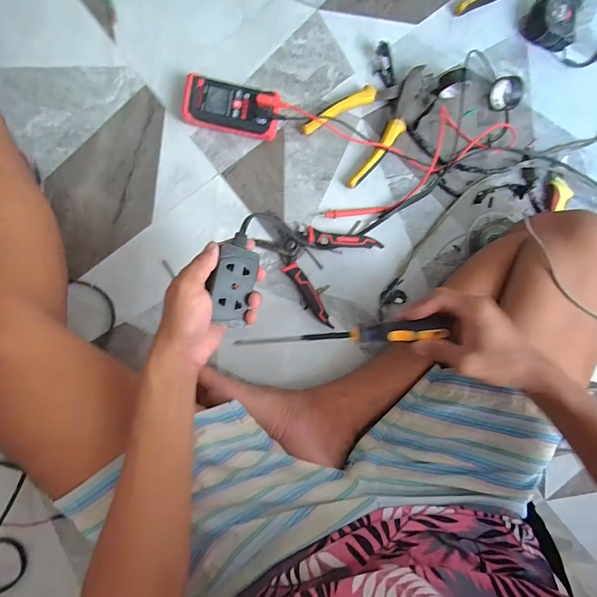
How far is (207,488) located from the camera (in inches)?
14.10

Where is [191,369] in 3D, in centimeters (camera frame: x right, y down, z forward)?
(-9.6, 6.4, 32.8)

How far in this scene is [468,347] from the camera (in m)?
0.358

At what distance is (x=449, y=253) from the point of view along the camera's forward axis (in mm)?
526

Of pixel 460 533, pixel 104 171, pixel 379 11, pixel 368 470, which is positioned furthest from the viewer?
pixel 379 11

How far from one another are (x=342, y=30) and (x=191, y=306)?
46.0cm

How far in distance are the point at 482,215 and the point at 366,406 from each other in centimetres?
32.2

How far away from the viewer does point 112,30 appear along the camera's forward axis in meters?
0.474

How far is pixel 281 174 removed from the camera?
0.498m

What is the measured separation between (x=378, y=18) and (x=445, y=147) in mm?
207

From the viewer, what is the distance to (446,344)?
0.371 meters

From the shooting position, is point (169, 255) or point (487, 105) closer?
point (169, 255)

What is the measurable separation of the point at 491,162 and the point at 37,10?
0.641m

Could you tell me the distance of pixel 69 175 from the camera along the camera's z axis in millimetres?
466

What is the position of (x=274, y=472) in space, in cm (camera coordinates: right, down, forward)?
(-2.5, 18.3, 38.1)

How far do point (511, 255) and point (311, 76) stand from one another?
357mm

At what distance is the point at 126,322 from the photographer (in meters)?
0.466

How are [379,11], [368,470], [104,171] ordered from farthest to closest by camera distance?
1. [379,11]
2. [104,171]
3. [368,470]

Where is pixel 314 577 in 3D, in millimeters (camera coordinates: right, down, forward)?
(14, 245, 318)

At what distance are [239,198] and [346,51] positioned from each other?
0.854ft

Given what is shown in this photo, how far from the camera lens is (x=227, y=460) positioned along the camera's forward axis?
36.6 centimetres

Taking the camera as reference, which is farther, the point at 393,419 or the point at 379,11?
the point at 379,11

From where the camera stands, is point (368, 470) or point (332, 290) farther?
point (332, 290)
